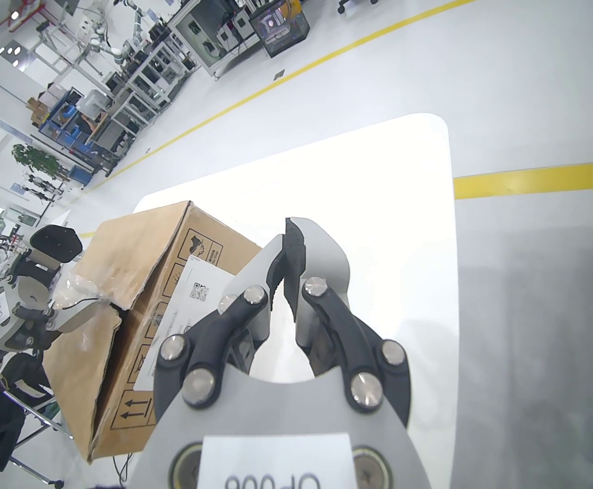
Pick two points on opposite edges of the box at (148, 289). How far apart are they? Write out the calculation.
True size ≈ 25.1 cm
Edge pixels: (68, 426), (196, 208)
Apparent size = √((196 − 68)² + (426 − 208)²) = 253 px
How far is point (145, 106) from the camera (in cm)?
436.0
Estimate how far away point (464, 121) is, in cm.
90.5
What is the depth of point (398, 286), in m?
0.237
